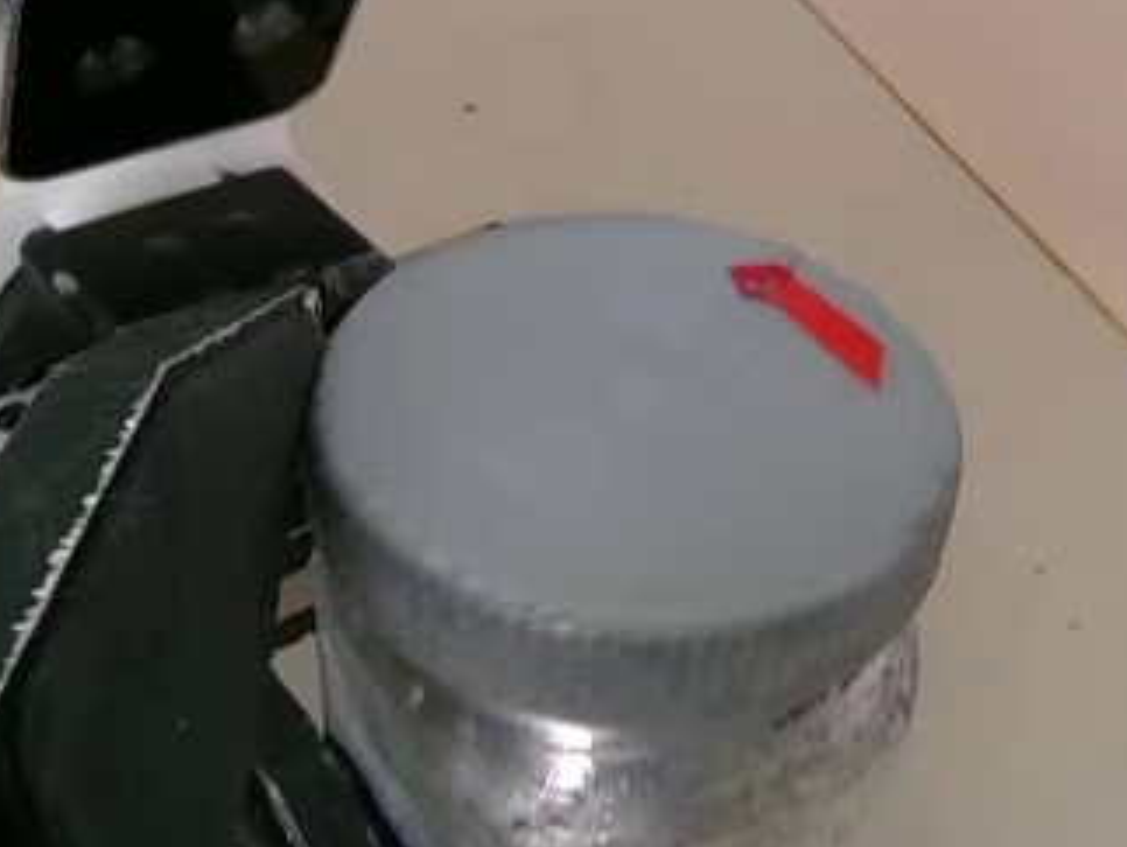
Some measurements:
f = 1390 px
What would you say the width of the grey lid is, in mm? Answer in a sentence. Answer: In reality, the grey lid is 44 mm wide.
